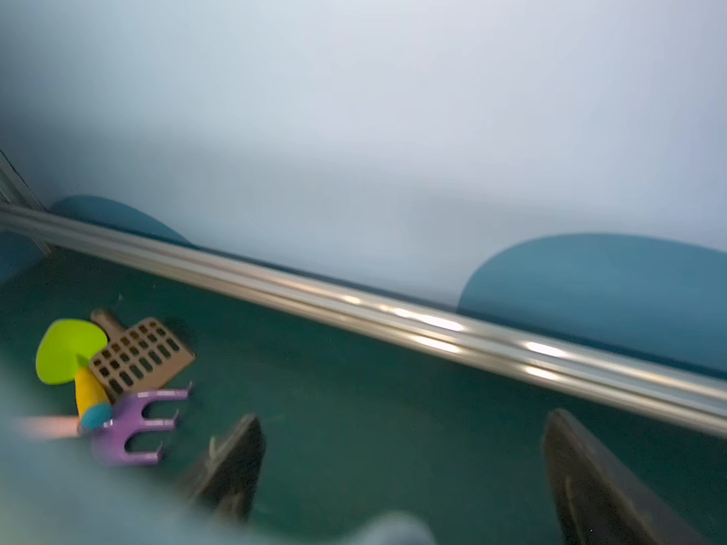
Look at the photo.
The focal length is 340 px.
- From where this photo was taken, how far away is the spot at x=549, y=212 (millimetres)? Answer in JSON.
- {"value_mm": 271}
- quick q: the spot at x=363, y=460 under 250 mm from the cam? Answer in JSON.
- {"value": false}
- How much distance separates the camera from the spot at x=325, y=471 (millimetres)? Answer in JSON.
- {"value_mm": 347}
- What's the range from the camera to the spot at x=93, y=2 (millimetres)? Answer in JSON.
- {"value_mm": 353}
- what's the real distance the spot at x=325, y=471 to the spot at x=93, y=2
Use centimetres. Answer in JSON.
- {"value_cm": 49.6}
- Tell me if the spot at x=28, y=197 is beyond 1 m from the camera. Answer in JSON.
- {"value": false}
